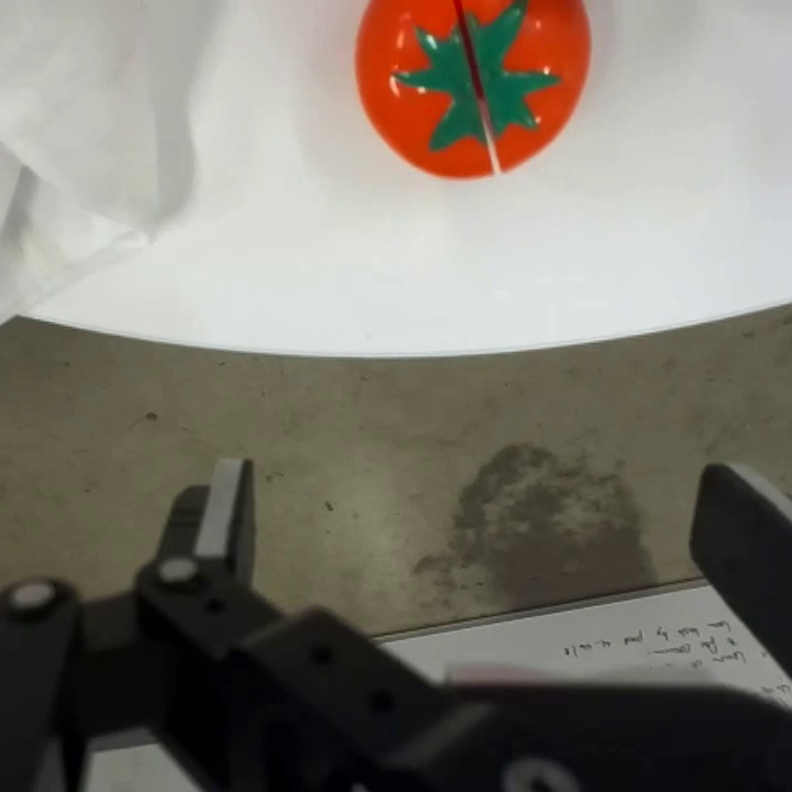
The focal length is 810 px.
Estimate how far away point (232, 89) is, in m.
0.242
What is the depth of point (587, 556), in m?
1.431
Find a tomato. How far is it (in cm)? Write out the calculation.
Position in the image: (473, 64)
Edge pixels: (359, 89), (581, 89)
Size in pixels = 581 - 359 = 222 px
Real size ~ 5.5 cm
Depth = focal length * real size / size in pixels = 810 * 5.5 / 222 = 20.1 cm
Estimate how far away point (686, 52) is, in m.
0.235
